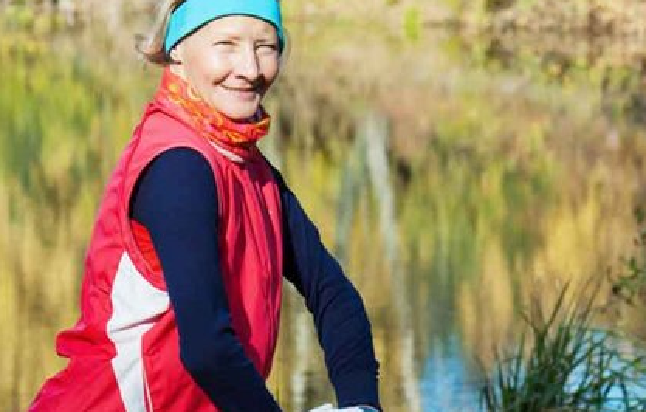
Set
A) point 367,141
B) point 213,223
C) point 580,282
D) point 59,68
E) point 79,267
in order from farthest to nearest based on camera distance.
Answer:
1. point 59,68
2. point 367,141
3. point 79,267
4. point 580,282
5. point 213,223

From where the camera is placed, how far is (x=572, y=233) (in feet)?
86.5

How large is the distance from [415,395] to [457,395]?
26 cm

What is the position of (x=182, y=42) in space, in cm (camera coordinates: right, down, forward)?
(-25, -29, 546)

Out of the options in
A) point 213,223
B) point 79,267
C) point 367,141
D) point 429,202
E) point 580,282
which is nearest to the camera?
point 213,223

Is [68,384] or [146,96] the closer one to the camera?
[68,384]

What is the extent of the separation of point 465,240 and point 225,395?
21220 millimetres

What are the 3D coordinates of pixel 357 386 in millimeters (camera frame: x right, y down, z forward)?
(62, 329, 5515)

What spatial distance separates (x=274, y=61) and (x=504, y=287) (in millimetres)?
17216

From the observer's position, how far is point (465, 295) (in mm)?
22213

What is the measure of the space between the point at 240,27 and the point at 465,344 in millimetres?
14457

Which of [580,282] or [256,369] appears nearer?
[256,369]

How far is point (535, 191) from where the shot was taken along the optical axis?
3038 centimetres

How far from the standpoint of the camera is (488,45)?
5489 centimetres

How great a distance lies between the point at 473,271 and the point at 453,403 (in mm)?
6973

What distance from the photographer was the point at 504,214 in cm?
2836

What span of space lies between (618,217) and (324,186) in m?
4.62

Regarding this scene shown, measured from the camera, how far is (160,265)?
16.7 ft

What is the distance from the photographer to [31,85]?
45.3 meters

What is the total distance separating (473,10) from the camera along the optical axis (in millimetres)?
58782

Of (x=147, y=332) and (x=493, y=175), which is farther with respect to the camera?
(x=493, y=175)

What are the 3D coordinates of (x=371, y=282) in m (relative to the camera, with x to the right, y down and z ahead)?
(0.37, 0.59, 23.13)

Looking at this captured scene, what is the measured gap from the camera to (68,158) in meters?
34.0
